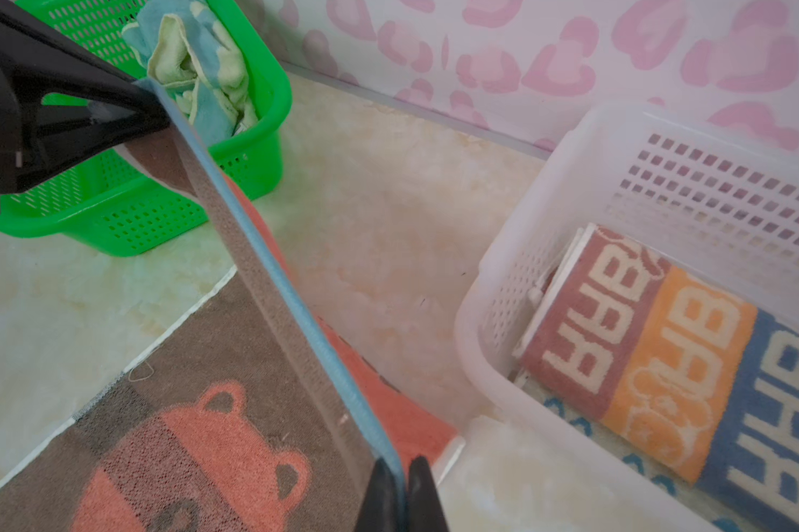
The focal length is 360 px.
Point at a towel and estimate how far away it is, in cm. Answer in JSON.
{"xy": [765, 416], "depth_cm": 23.8}
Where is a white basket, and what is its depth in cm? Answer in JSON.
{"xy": [787, 230], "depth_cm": 27.8}
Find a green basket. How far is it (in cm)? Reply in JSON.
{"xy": [102, 203], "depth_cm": 27.4}
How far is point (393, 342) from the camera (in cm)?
31.6
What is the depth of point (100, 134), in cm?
18.4
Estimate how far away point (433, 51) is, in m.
0.422
